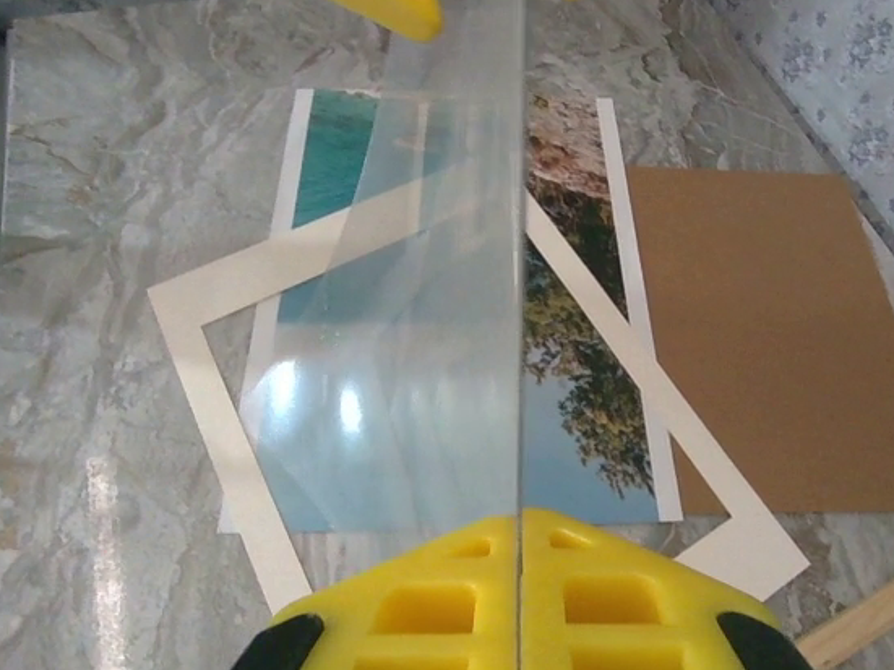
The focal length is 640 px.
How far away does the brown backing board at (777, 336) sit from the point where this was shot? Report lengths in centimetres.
Approximately 49.7 centimetres
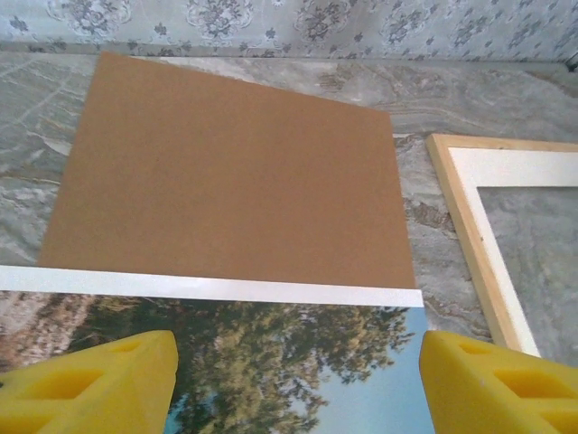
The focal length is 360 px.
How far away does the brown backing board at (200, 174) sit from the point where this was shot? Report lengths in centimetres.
Approximately 30.9 centimetres
